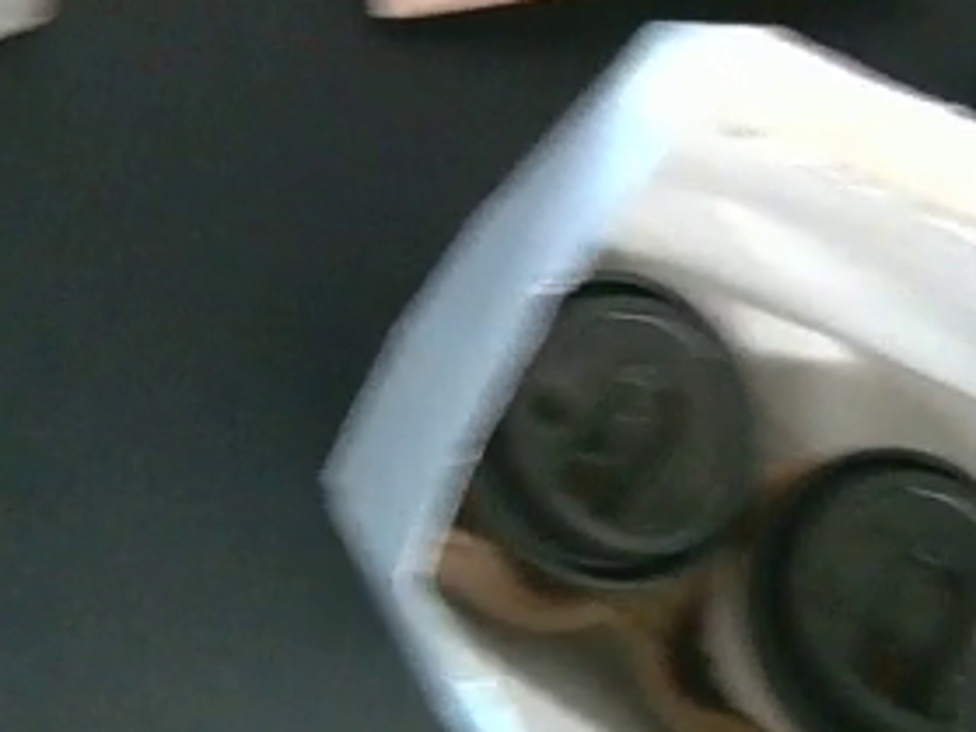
- the round black plastic lid @ <617, 467> grip opening: 0.07 m
- the round black plastic lid @ <617, 467> camera range: 0.37 m
- the round black plastic lid @ <617, 467> to the bag @ <921, 274> straight line: 0.09 m
- distance camera to the bag @ <921, 274>: 0.34 m
